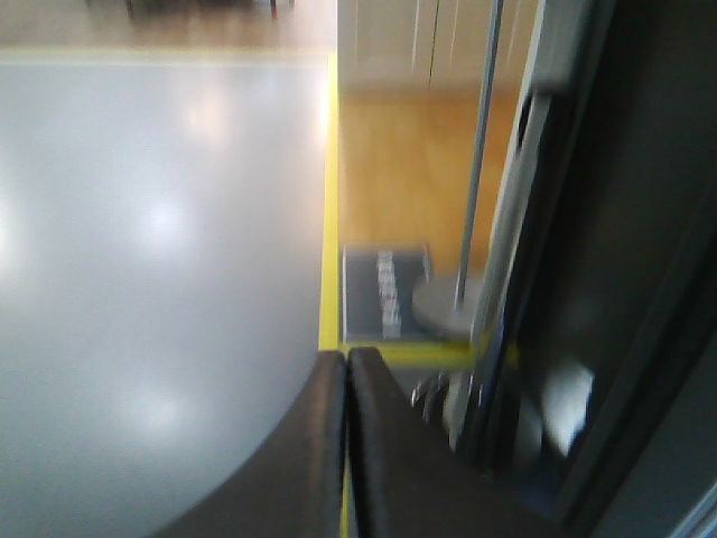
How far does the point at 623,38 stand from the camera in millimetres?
819

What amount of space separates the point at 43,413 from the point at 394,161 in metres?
1.515

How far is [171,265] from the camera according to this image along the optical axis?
1.782 meters

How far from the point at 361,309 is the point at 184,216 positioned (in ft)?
2.551

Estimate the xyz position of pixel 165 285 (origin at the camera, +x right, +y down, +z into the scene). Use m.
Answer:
(-0.547, 0.117, 1.711)

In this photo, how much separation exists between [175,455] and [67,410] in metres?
0.315

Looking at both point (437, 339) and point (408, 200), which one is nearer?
point (437, 339)

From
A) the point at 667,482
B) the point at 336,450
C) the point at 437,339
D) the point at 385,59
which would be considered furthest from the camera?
the point at 385,59

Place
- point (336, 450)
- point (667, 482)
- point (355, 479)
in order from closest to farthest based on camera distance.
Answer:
point (336, 450)
point (355, 479)
point (667, 482)

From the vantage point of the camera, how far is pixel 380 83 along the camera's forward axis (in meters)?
2.736

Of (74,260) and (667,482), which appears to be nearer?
(667,482)

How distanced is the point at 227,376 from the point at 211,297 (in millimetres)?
304

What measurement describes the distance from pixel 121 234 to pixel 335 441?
198.0 centimetres

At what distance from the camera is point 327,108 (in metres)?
2.619

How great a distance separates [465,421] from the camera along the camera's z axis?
3.982 feet

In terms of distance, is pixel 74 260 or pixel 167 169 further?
pixel 167 169

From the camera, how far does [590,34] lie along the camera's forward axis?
0.890 meters

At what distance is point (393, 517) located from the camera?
0.061 metres

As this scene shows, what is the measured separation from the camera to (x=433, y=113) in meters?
2.617

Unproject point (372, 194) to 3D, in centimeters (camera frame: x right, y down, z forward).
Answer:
(11.1, -20.0, 209.9)

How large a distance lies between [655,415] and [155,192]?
2.020 meters

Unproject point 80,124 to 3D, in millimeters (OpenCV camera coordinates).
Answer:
(-1204, -561, 2557)

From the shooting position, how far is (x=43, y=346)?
152.9 centimetres
